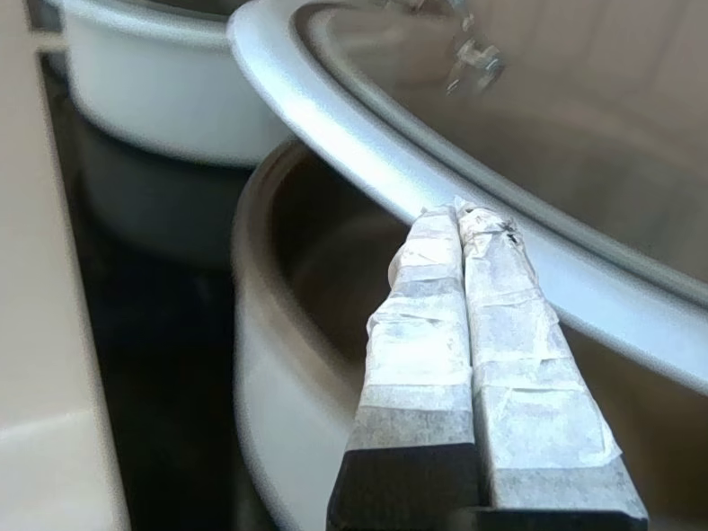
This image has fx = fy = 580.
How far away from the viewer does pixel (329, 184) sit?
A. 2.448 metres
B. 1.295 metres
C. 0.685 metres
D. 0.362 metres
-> D
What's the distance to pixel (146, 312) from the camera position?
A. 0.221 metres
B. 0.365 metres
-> B
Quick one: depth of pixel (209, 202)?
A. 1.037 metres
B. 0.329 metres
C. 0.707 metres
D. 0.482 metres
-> D
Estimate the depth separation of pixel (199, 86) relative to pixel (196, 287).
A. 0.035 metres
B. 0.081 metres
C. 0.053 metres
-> B
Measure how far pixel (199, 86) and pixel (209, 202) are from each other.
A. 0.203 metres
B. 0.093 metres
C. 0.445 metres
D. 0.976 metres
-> B
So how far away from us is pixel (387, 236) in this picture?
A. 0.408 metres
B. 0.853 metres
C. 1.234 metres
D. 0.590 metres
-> A
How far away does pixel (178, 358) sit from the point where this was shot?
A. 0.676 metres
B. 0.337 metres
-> B
